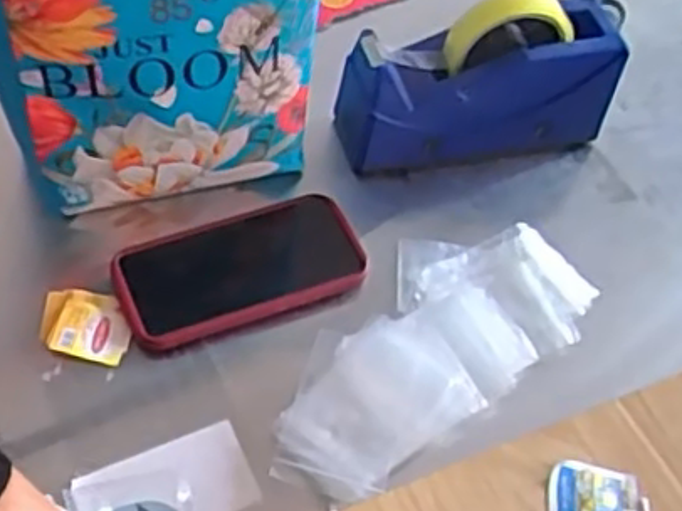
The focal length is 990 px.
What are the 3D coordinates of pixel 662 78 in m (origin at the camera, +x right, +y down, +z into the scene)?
(0.283, -0.156, 0.895)

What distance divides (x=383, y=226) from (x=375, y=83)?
121mm

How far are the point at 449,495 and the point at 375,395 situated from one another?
0.297 feet

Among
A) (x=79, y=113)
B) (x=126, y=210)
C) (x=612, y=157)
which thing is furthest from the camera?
(x=612, y=157)

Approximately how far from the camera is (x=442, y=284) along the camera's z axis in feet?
2.346

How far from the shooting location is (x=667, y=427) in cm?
60.4

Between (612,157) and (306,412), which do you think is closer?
(306,412)

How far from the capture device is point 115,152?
0.676 metres

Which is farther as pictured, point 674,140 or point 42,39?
point 674,140

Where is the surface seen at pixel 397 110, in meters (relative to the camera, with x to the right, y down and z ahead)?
(0.041, -0.108, 0.737)

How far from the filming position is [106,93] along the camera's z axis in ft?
2.082

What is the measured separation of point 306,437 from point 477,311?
0.156m

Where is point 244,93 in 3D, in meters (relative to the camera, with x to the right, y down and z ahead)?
(-0.066, -0.111, 0.671)

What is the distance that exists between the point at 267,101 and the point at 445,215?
7.08 inches

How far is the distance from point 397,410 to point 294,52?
247 millimetres

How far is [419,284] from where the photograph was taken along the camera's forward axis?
0.713 m

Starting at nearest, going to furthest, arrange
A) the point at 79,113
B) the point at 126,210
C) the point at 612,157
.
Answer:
the point at 79,113
the point at 126,210
the point at 612,157

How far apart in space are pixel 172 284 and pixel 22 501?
47.9cm

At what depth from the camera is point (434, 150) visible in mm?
780

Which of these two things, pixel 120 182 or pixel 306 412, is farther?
pixel 120 182

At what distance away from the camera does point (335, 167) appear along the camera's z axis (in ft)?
2.575

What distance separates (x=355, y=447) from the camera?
608 millimetres

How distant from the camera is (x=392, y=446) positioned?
610 mm
